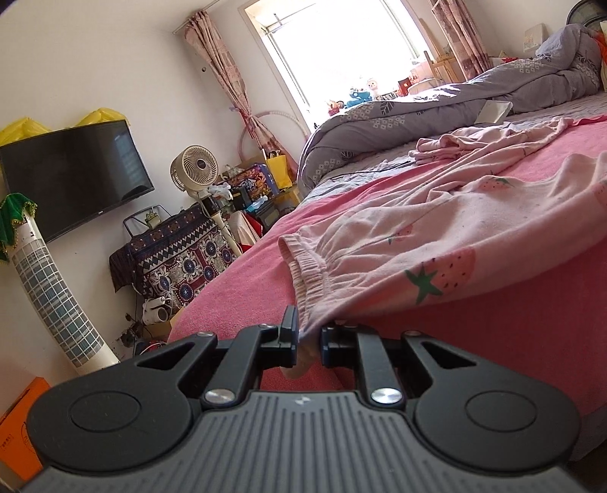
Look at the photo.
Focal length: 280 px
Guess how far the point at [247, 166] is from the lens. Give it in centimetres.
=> 239.0 centimetres from the camera.
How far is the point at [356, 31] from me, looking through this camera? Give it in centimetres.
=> It's roughly 261.8 centimetres from the lens.
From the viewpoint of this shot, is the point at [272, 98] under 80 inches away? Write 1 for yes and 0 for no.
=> 0
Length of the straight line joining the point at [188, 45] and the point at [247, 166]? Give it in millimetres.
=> Around 1705 millimetres, point to point.
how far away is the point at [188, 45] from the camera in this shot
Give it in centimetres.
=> About 235.4 centimetres.
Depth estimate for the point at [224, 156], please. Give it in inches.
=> It's 102.0 inches away.
